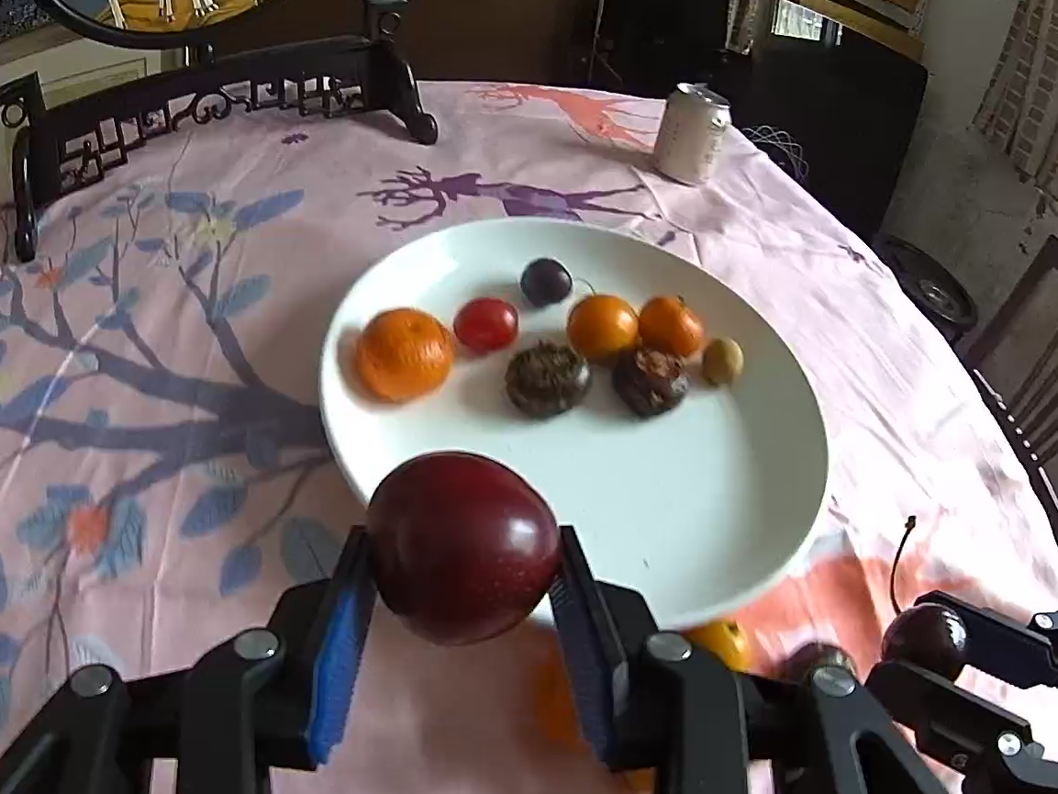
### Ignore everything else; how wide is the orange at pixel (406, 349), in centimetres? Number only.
4.4

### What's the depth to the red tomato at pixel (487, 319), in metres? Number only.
0.282

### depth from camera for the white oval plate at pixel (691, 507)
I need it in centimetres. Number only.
24.6

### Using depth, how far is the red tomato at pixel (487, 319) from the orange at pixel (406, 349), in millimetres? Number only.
54

